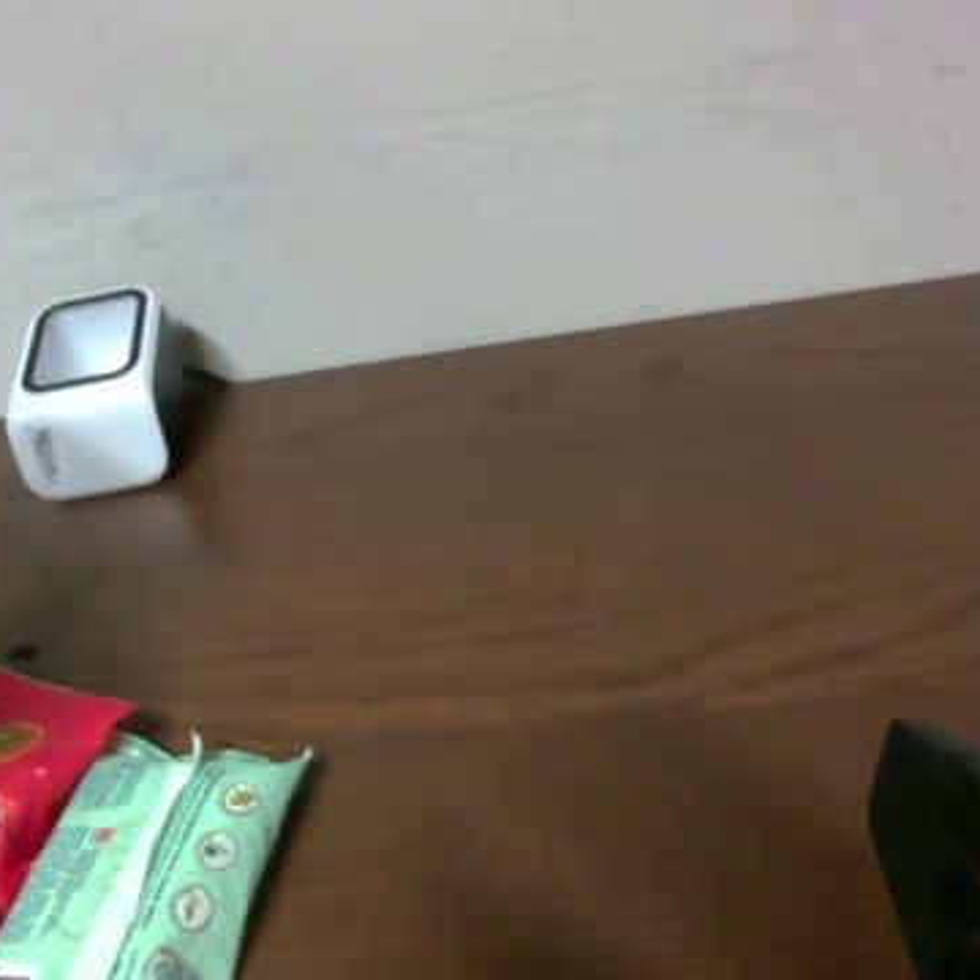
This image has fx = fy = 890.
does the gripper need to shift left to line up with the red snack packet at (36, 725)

Yes.

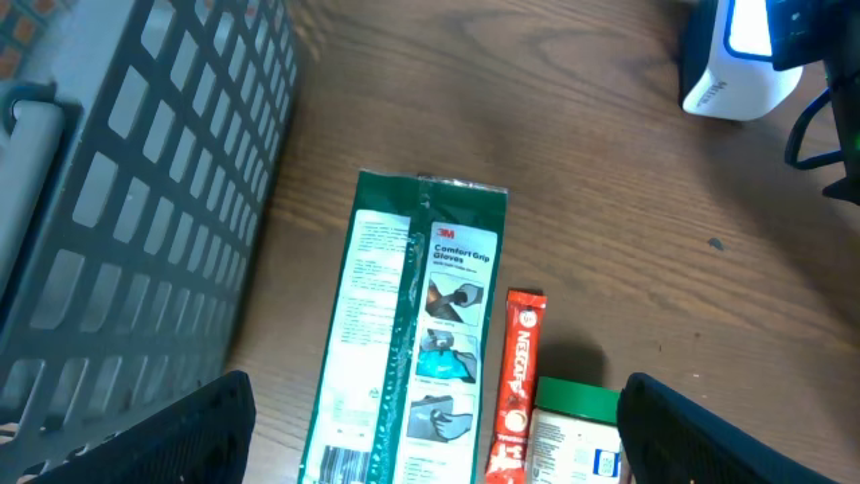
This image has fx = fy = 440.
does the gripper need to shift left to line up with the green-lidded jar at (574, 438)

No.

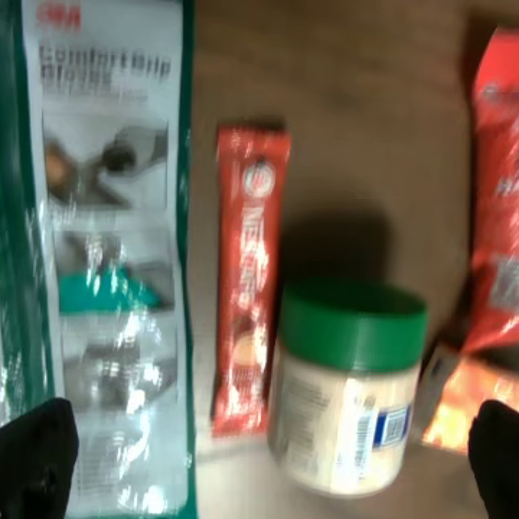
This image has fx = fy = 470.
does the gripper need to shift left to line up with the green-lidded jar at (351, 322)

No.

